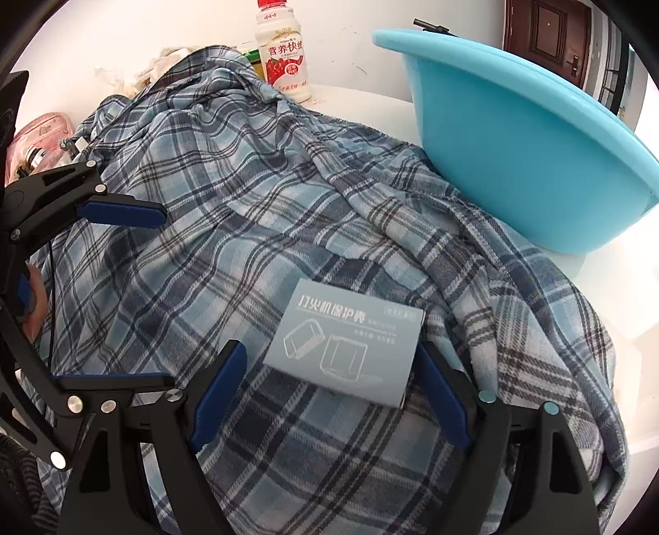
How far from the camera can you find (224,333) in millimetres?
125

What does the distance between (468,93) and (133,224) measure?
0.647 ft

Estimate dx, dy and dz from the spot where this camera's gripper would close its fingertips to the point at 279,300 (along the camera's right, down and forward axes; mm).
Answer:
(-27, -23, 6)

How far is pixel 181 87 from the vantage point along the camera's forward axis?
0.734 ft

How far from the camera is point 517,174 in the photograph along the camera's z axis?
0.332 ft

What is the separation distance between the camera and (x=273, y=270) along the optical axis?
140mm

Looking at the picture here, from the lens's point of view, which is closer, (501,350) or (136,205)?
(501,350)

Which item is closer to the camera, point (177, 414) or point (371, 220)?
point (177, 414)

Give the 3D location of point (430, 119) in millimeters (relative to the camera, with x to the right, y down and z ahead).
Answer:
(71, -109, 141)

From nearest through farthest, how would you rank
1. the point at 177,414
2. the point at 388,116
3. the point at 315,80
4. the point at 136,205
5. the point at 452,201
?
the point at 177,414
the point at 136,205
the point at 452,201
the point at 388,116
the point at 315,80

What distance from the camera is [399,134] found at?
23.5 cm

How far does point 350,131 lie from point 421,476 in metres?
0.278

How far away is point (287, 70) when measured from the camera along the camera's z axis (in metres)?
0.266

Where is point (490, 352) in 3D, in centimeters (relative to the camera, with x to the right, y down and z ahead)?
(6.7, 3.1, 8.6)

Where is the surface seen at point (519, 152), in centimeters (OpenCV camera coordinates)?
(9.6, -6.2, 8.9)

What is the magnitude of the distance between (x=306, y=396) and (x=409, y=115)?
32.3 centimetres

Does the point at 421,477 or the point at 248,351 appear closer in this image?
the point at 421,477

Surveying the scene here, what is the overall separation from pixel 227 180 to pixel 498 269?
219mm

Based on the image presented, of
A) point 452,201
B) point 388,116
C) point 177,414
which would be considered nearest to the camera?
point 177,414

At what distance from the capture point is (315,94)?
33.4 cm

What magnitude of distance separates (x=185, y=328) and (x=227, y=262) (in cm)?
5.0

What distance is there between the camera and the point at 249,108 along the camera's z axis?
0.238 metres

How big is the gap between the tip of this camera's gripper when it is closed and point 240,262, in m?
0.073

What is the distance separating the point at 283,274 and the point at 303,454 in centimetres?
9.5

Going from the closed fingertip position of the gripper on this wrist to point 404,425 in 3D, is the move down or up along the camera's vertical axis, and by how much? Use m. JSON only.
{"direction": "down", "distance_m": 0.033}

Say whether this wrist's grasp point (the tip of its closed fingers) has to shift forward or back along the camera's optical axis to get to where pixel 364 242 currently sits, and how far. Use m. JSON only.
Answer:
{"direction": "forward", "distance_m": 0.029}

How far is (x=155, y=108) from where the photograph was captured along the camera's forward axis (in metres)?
0.207
